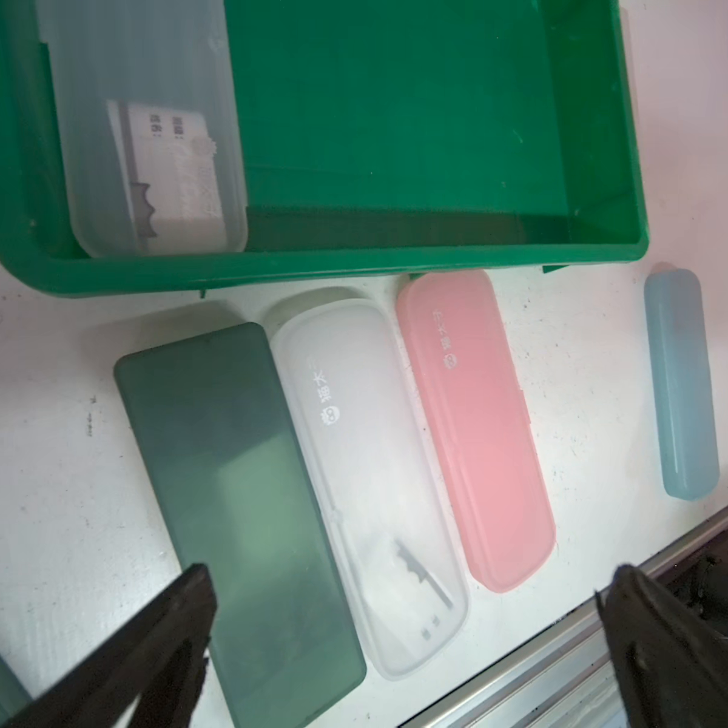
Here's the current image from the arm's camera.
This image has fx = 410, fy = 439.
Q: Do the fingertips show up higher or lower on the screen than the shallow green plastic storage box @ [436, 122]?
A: lower
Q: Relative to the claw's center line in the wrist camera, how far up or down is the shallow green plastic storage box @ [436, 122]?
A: 9.7 centimetres up
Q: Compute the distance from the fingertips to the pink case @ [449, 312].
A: 19.7 centimetres
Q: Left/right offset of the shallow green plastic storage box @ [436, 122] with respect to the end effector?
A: 2.1 centimetres right
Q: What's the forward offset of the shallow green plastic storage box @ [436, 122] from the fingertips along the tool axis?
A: 26.9 centimetres
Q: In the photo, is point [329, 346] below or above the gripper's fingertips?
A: above
